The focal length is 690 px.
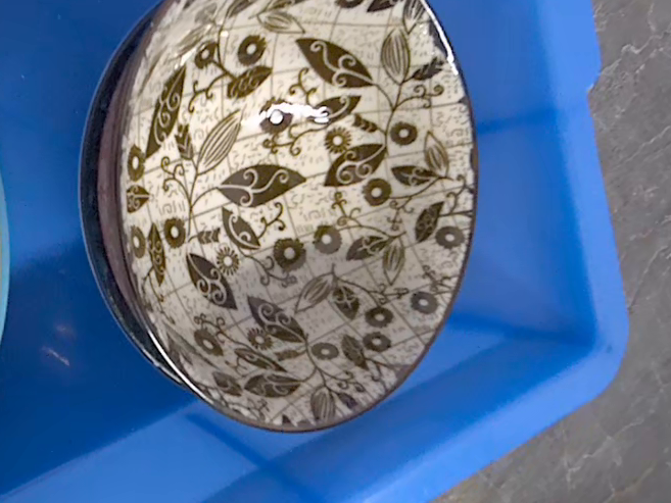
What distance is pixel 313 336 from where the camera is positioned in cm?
21.6

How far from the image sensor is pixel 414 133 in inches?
8.71

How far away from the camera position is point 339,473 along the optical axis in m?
0.18

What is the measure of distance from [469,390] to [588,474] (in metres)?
0.20

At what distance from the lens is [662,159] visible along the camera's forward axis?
1.293 feet

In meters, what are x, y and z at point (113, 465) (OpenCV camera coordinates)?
(-0.071, 0.064, 0.208)

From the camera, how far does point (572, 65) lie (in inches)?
8.04

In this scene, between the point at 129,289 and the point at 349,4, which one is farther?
the point at 349,4

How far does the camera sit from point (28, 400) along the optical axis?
0.683 feet

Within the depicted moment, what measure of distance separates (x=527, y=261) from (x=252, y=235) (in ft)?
0.27

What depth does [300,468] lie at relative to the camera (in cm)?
18.2

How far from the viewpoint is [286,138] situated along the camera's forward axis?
0.23m

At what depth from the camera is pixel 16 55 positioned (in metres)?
0.20

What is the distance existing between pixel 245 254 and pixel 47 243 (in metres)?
0.07

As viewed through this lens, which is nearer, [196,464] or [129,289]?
[129,289]

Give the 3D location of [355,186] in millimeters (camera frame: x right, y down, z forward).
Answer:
(4, -19, 233)

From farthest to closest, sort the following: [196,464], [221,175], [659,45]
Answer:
1. [659,45]
2. [221,175]
3. [196,464]

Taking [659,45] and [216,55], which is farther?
[659,45]

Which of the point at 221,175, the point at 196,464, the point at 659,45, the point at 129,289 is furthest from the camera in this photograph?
the point at 659,45

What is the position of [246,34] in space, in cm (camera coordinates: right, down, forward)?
(-2.7, -5.8, 20.2)

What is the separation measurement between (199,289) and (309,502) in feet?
0.23

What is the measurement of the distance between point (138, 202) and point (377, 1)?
8.2cm

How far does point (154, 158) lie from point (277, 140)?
0.04 meters
